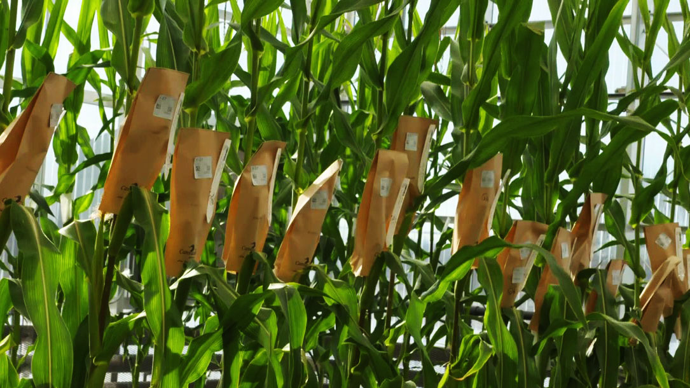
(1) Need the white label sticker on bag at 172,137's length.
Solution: roughly 0.20 metres
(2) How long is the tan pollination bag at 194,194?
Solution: roughly 0.36 metres
